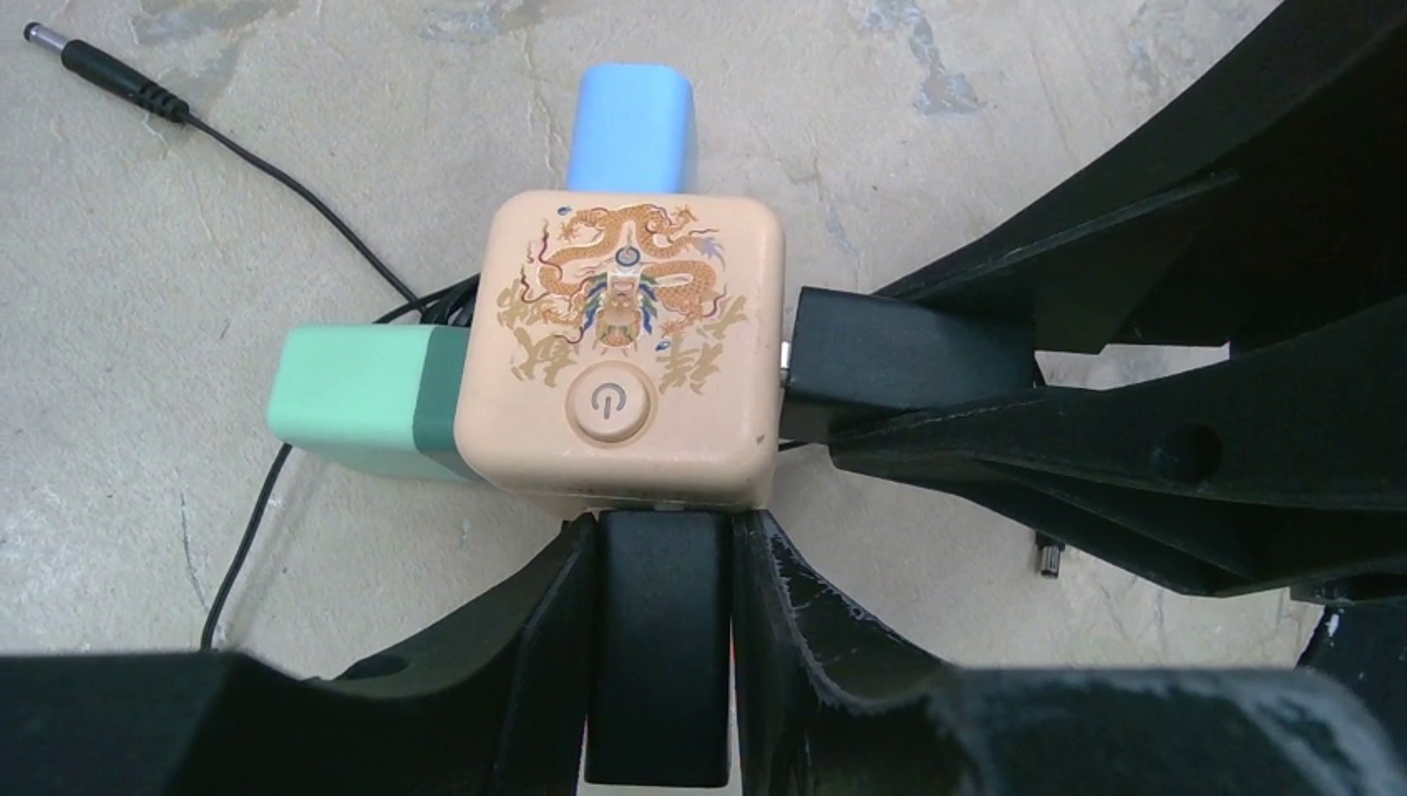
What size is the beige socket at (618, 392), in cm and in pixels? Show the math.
Actual size ≈ 5.8 cm
Edge pixels: (614, 506), (625, 195)
Size in the image = √((625 - 614)² + (506 - 195)²) = 311 px
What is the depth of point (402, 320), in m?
0.189
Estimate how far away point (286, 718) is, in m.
0.032
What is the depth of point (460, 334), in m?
0.142
